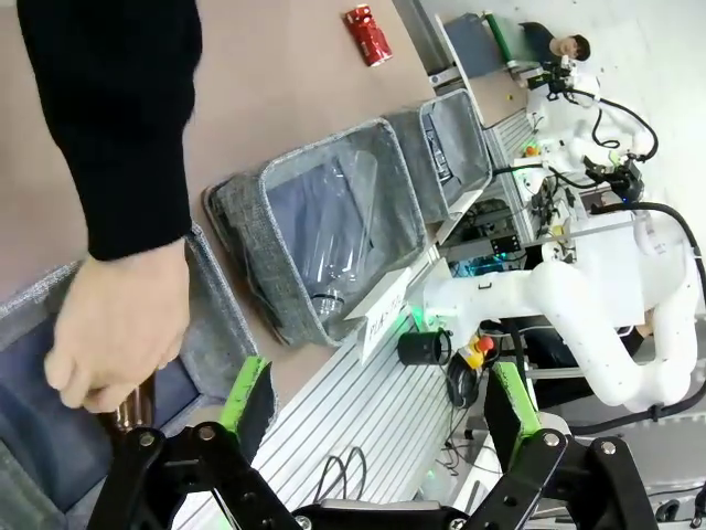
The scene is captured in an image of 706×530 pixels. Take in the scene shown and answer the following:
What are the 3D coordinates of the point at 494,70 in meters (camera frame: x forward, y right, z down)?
(1.550, 0.630, -0.891)

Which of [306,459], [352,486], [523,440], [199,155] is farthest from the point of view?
[352,486]

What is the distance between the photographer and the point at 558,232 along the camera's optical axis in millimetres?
1916

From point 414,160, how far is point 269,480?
609 mm

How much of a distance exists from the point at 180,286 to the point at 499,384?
209mm

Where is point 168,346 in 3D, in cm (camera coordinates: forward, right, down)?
(25.7, -12.9, 5.3)

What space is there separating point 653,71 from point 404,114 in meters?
2.75

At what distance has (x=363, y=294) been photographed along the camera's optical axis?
58.0 centimetres

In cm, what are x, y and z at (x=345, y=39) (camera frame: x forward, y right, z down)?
(69.4, -1.4, -45.3)

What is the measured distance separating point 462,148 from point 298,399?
665mm

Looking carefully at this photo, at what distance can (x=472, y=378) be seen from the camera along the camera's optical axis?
1.12 m

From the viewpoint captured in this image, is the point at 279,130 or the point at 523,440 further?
the point at 279,130

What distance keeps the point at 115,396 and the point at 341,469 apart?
0.59 metres

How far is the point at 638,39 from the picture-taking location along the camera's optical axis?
1.99m

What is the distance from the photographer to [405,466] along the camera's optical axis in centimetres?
88.4

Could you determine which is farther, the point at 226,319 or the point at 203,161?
the point at 203,161

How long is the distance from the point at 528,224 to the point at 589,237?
0.32 metres

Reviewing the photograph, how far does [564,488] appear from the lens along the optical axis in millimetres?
88

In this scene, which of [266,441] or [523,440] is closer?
[523,440]

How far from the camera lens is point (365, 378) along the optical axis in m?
0.82

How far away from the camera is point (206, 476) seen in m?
0.09

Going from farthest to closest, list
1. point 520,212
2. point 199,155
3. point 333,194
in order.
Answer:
point 520,212, point 333,194, point 199,155

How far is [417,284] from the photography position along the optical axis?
1.00 m
